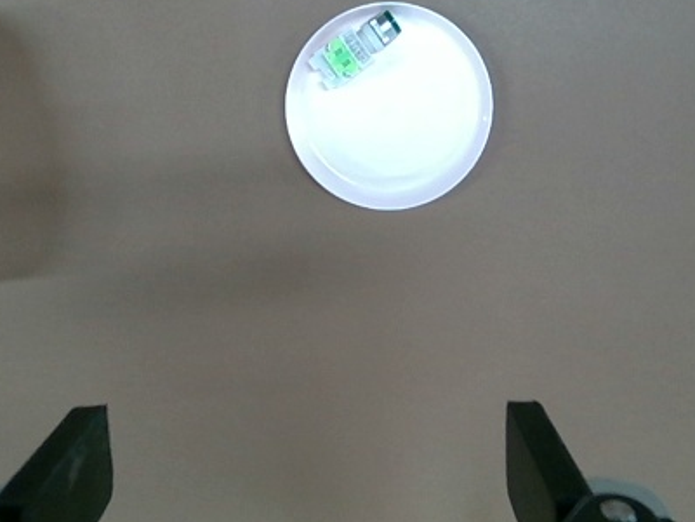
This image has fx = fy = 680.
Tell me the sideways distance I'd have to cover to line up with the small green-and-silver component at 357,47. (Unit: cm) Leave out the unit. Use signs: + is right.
2

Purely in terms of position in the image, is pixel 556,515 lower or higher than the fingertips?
lower

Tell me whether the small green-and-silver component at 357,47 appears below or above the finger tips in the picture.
above

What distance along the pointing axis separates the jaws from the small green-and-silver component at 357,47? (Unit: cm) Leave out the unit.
43

